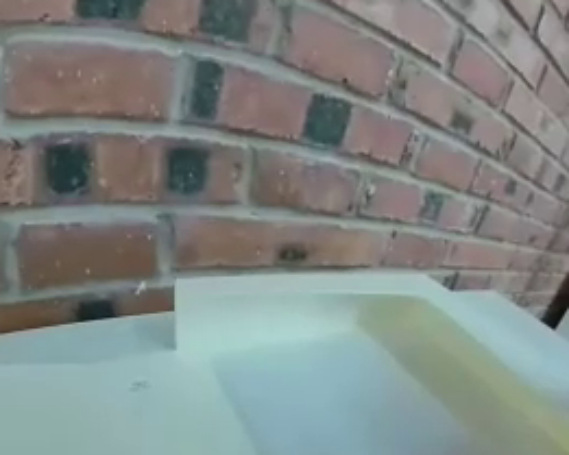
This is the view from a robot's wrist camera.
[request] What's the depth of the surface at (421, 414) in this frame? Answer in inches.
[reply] Estimated at 7.1 inches.
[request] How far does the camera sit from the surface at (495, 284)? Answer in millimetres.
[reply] I'd say 568 millimetres.
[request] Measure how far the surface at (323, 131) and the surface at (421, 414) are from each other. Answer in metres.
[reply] Close to 0.247 metres.
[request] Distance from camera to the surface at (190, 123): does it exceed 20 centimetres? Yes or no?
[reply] yes
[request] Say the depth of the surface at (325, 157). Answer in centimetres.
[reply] That's 31.3 centimetres.
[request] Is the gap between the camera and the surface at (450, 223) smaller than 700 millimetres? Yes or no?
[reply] yes
